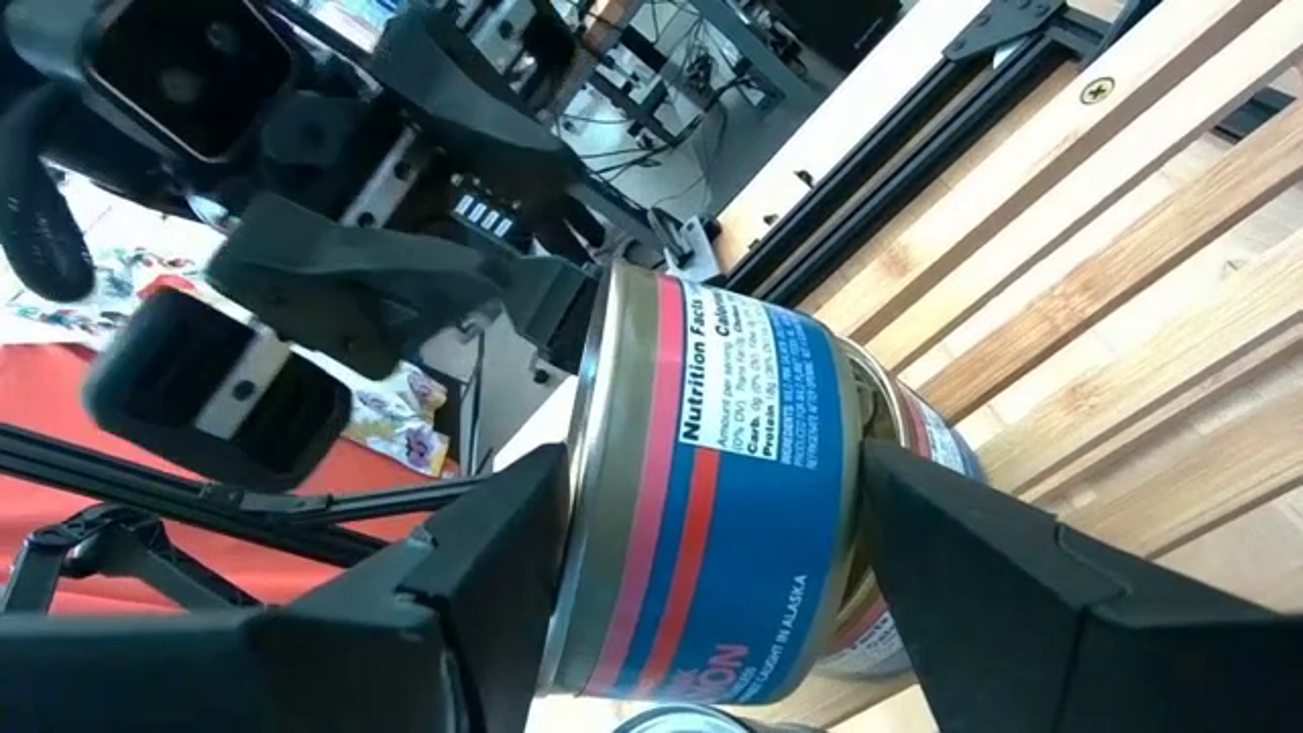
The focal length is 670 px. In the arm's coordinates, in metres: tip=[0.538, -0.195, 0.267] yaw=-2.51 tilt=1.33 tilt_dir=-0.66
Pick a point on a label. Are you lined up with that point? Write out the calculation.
Label: at (723, 489)
Spot straight below the gripper: (708, 483)
Error right in the image ≈ 0.008 m
Error up in the image ≈ -0.008 m
Image right, in the arm's axes = (cos(yaw), sin(yaw)) = (cos(-2.51), sin(-2.51)) = (-0.807, -0.590)
Image up, in the arm's axes = (-sin(yaw), cos(yaw)) = (0.590, -0.807)
Move = error right × image right + error up × image up = 0.008 × (-0.807, -0.590) + (-0.008) × (0.590, -0.807) = (-0.011, 0.002) m
New position = tip + move = (0.538, -0.195) + (-0.011, 0.002) = (0.527, -0.193) m
Distance to move = √((-0.011)² + 0.002²) = 0.011 m
Lined up (within 0.02 m)? 0.011 < 0.02, so yes
